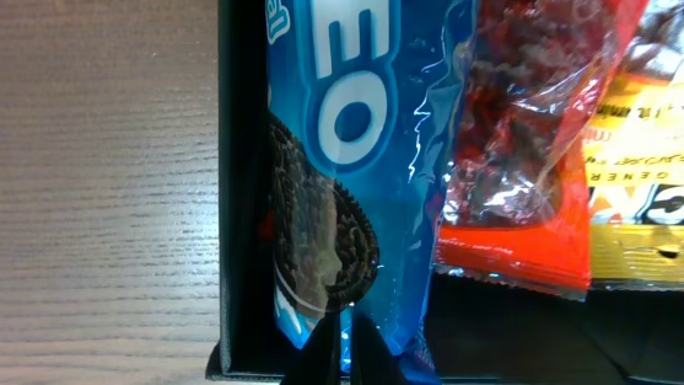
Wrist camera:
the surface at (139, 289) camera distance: 18.5 cm
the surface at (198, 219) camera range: 17.5 cm
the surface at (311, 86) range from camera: 8.6 cm
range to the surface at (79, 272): 18.1 cm
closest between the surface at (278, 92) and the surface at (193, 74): the surface at (278, 92)
